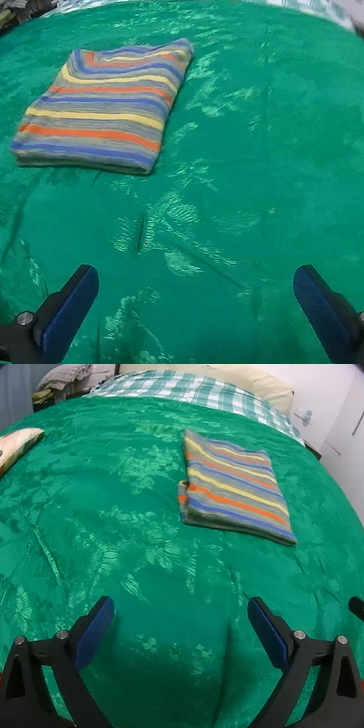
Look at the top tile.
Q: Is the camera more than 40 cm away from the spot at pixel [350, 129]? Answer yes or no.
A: no
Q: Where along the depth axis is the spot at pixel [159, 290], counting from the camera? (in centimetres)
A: approx. 15.8 cm
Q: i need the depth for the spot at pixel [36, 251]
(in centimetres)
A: approx. 17.0 cm
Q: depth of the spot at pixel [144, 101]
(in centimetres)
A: approx. 26.4 cm
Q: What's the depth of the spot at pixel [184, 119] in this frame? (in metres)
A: approx. 0.263 m
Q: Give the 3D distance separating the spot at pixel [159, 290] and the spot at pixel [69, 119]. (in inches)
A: approx. 8.6 in
